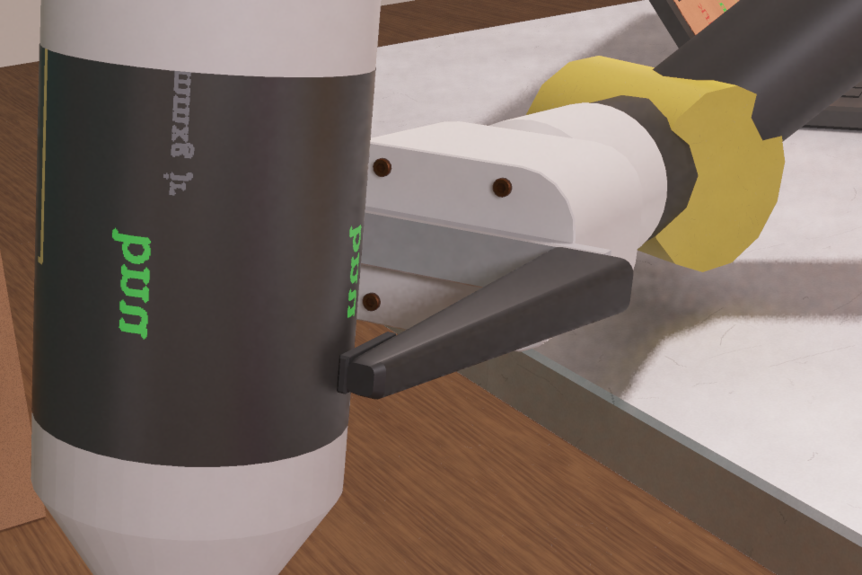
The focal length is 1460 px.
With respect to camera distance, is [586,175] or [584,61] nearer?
[586,175]

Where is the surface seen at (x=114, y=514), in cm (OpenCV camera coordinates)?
(-5.6, 4.0, 26.0)

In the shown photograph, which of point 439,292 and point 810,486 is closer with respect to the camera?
point 439,292

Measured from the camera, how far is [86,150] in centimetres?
24.7

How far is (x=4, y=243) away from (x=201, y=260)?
2.75 m

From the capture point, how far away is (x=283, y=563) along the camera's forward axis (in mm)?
282

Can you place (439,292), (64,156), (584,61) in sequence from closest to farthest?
(64,156)
(439,292)
(584,61)

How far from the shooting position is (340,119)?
0.25m

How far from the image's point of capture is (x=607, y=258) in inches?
13.91

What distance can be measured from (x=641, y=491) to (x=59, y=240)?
5.356ft

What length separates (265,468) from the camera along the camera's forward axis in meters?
0.26

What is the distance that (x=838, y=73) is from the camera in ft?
1.74

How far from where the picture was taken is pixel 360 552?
5.696 ft

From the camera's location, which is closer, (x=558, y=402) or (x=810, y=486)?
(x=810, y=486)

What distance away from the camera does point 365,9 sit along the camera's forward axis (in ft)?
0.83

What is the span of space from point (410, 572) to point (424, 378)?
144.2 cm

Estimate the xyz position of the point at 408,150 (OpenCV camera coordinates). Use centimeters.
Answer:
(-0.6, -3.6, 38.0)

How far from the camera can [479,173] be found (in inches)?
14.67

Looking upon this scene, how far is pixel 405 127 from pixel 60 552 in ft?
3.76

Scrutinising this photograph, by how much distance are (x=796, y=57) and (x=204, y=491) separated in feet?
1.11

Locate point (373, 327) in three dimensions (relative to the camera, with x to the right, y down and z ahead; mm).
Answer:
(-93, 65, 2377)

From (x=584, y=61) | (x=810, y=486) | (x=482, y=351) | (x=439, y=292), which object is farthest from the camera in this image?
(x=584, y=61)

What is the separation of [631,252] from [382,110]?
1.418 feet
